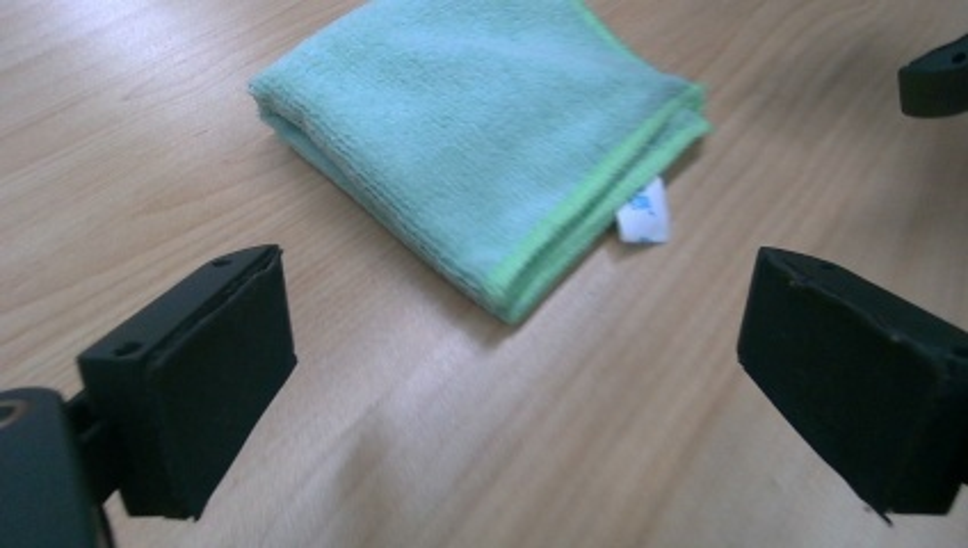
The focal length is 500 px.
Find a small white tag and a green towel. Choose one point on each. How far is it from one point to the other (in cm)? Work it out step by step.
Small white tag: pixel (642, 213), depth: about 16.4 cm
Green towel: pixel (476, 108), depth: about 16.3 cm
Difference across the image: about 6.5 cm
Depth difference = 16.4 - 16.3 = 0.1 cm
Distance = sqrt(difference across the image^2 + depth difference^2) = sqrt(6.5^2 + 0.1^2) = 6.5 cm
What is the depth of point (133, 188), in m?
0.170
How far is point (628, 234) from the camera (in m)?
0.161
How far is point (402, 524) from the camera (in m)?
0.125
